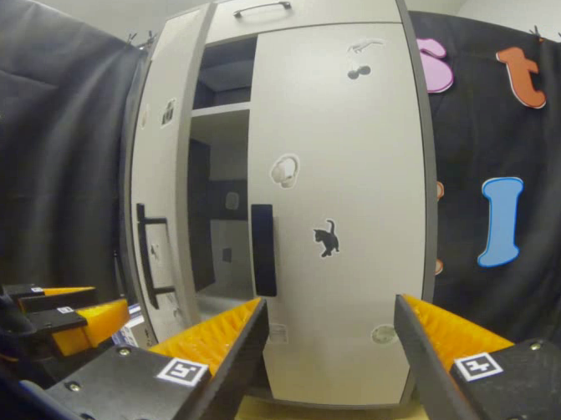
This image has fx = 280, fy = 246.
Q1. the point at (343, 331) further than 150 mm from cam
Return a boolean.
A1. true

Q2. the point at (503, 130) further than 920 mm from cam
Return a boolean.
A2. false

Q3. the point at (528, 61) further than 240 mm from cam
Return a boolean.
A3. true

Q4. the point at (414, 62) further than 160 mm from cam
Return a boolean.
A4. true

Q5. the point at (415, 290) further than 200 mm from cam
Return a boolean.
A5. true

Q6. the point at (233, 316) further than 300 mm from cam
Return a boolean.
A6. false

